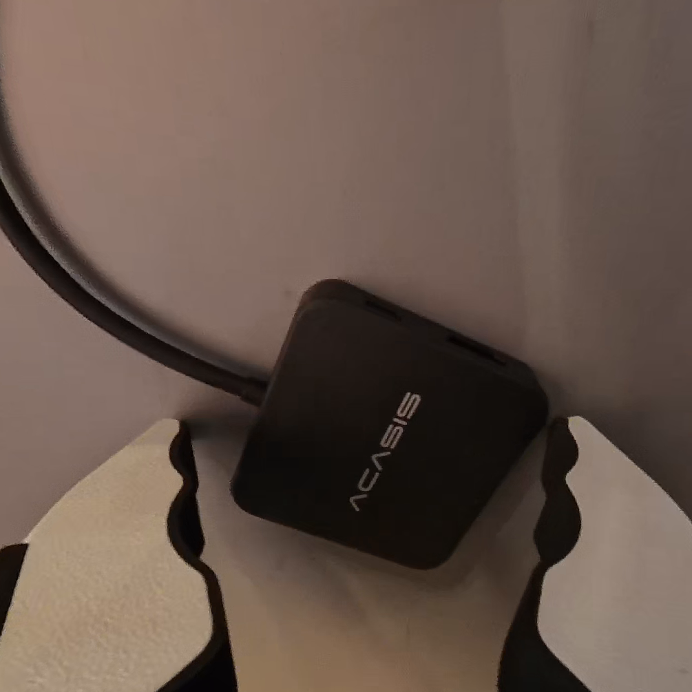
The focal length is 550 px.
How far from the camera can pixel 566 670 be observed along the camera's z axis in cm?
6.0

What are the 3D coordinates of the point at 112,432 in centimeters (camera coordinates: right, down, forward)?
(-5.9, 2.4, 14.3)

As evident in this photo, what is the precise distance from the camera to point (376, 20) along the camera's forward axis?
4.36 inches

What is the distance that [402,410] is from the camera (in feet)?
0.406

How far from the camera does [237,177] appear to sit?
0.121 meters

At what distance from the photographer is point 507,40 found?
0.110m

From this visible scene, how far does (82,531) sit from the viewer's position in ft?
0.286

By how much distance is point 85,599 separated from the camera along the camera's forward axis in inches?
2.90

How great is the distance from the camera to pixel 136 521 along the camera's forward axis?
0.089m

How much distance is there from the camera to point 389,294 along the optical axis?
127 mm
